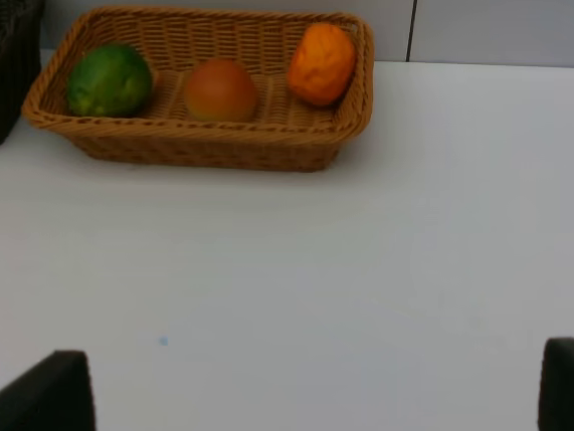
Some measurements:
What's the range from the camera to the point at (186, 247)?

49.9 cm

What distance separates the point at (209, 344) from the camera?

43.4 cm

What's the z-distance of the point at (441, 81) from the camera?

65.9 cm

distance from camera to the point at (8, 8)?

64.4 cm

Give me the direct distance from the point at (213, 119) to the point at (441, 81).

26.0 cm

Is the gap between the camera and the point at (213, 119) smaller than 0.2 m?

no

